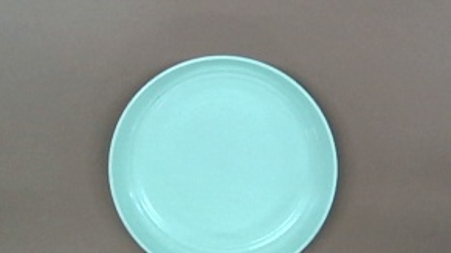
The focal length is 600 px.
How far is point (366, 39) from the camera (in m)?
0.540
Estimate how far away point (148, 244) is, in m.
0.532
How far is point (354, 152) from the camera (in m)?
0.545
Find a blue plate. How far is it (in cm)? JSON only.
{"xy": [222, 149], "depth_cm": 54.1}
